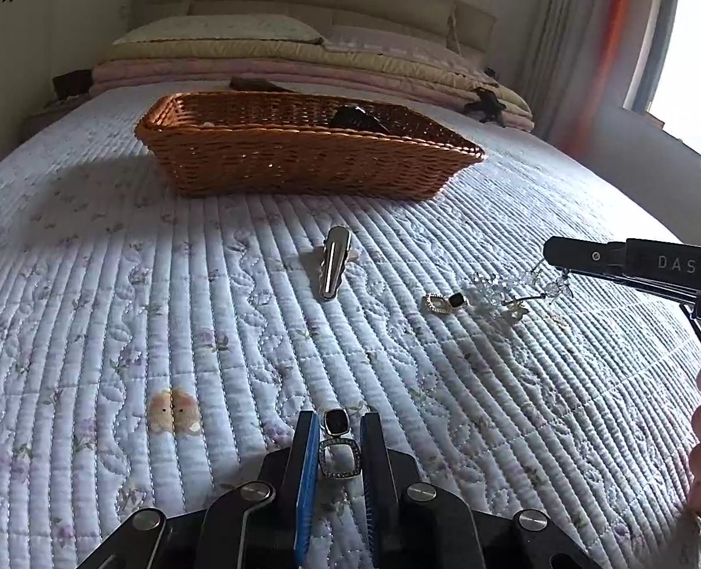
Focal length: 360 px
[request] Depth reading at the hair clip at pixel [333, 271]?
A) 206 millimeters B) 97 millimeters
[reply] A
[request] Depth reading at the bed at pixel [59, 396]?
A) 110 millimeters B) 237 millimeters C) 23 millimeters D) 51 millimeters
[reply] A
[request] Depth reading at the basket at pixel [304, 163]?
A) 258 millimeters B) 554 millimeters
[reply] A
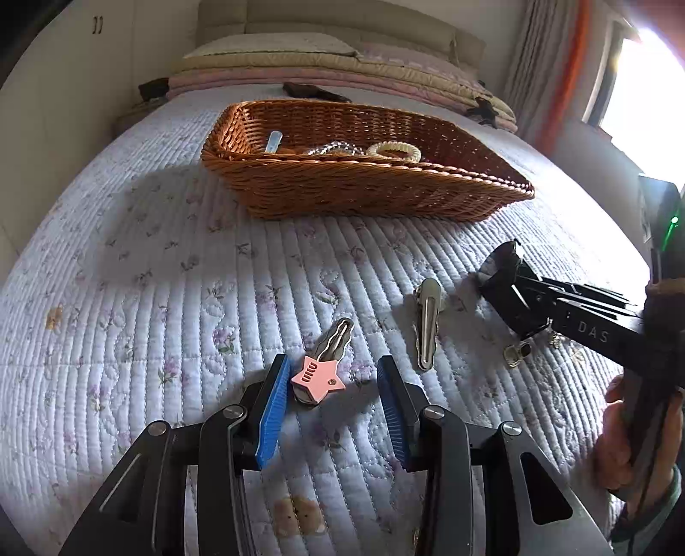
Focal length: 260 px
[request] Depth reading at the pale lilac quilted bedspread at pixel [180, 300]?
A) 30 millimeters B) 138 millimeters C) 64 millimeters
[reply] B
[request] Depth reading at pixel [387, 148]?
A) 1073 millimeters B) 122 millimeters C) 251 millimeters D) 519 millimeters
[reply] C
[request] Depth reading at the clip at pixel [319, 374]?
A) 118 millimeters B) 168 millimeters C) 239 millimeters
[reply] A
